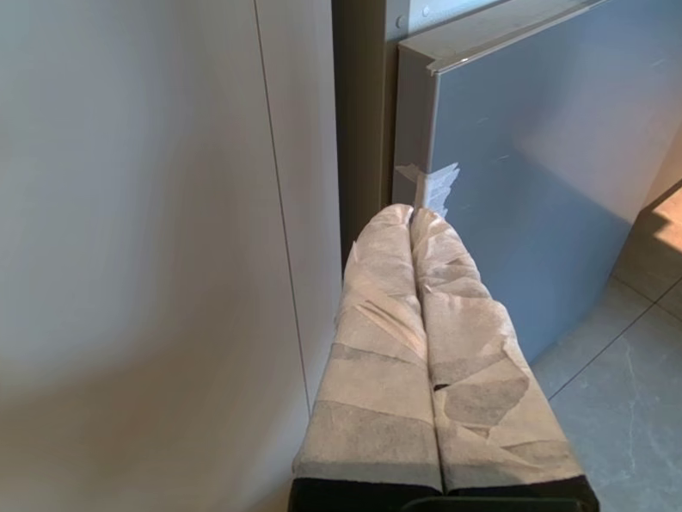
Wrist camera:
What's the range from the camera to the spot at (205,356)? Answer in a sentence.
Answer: The spot at (205,356) has a depth from the camera of 58.5 centimetres.
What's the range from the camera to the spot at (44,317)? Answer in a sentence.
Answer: The spot at (44,317) has a depth from the camera of 43.0 centimetres.
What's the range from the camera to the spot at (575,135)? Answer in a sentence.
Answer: The spot at (575,135) has a depth from the camera of 66.6 centimetres.
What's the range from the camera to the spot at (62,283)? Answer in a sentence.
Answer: The spot at (62,283) has a depth from the camera of 42.4 centimetres.
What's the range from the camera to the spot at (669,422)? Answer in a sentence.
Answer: The spot at (669,422) has a depth from the camera of 108.3 centimetres.
